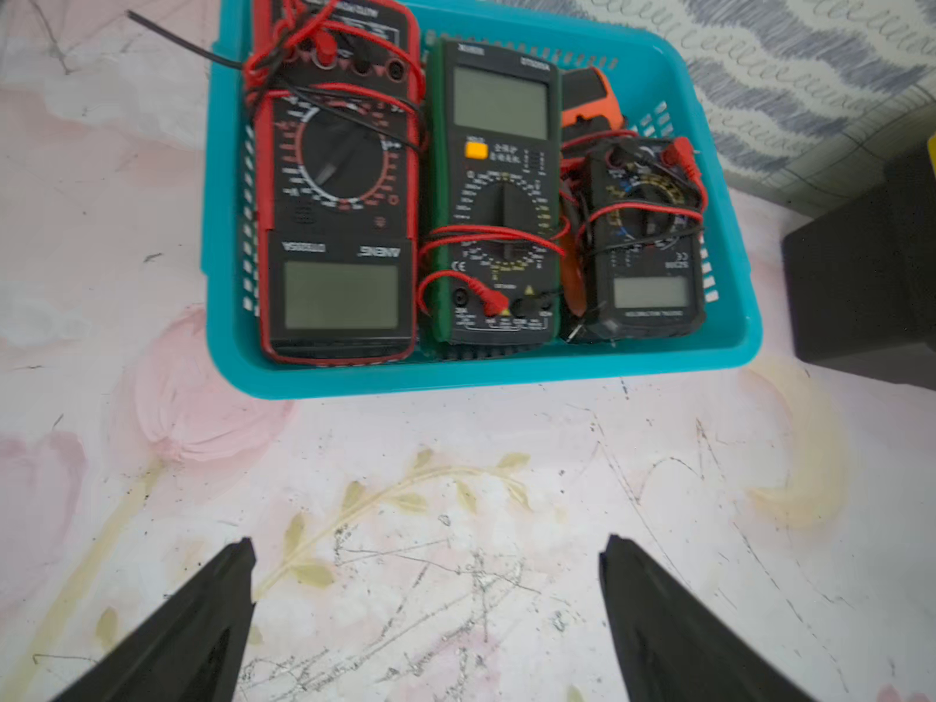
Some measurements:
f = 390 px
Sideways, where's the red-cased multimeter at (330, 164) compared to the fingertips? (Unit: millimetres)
left by 52 mm
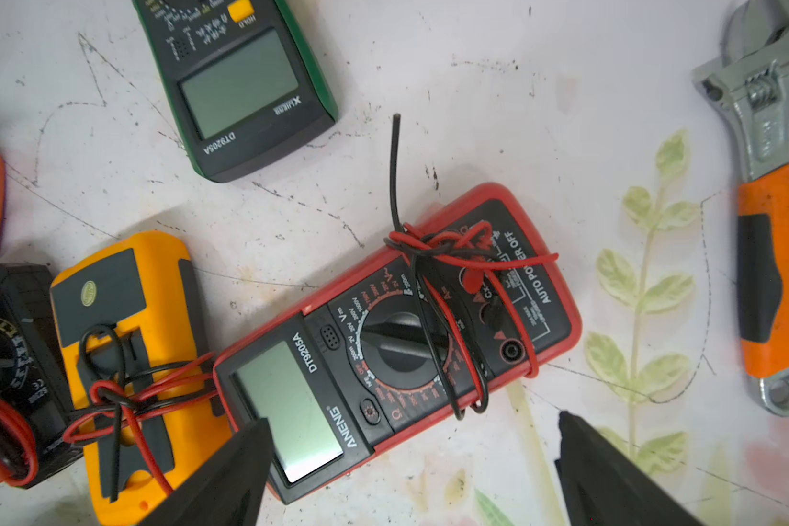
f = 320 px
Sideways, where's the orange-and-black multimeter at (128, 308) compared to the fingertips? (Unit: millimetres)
left by 152 mm
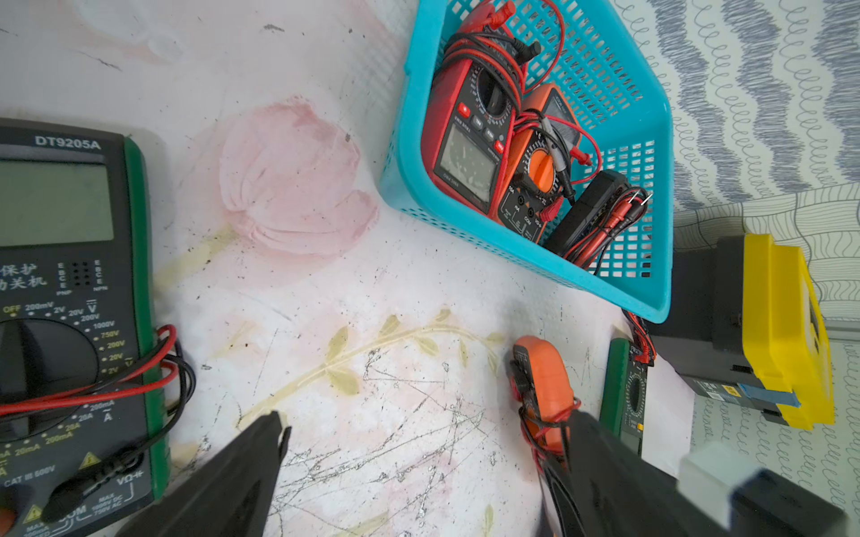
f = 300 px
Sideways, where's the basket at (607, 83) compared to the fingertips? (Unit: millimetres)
right by 213 mm
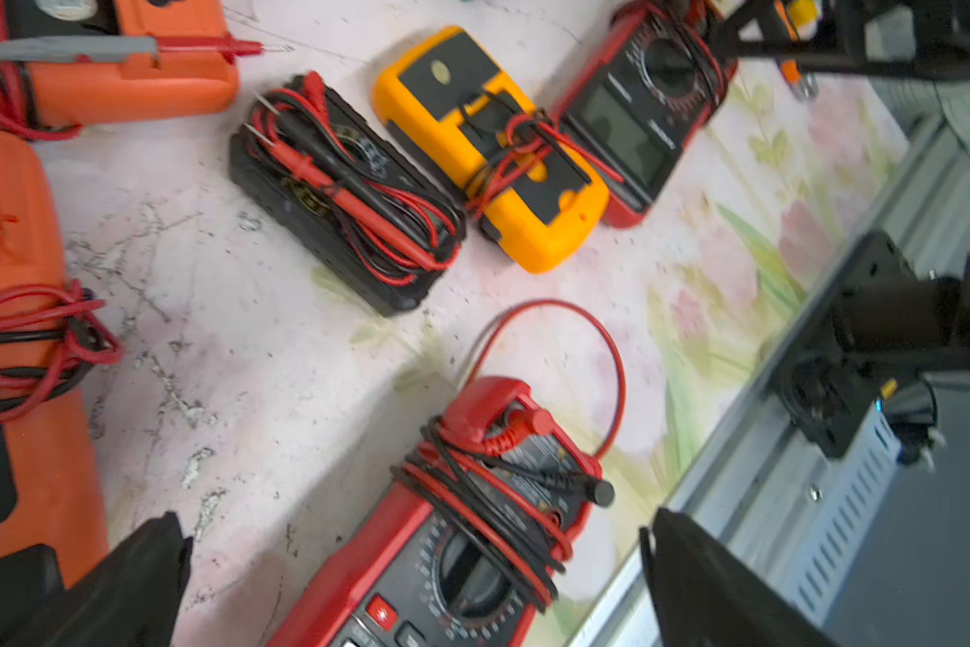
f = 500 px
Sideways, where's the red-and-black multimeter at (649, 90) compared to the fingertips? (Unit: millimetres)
right by 154 mm
